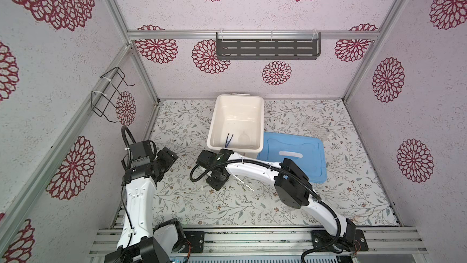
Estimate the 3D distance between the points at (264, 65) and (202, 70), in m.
0.35
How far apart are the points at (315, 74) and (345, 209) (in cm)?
71.4
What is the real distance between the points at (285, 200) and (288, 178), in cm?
6.6
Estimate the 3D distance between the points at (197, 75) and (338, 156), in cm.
86.8
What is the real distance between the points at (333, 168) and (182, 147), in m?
0.75
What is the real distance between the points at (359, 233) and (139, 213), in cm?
78.4
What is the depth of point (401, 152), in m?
0.86
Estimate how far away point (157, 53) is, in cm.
103.5
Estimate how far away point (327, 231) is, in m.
0.67
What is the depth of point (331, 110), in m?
1.19
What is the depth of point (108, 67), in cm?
84.3
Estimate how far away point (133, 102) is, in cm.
103.6
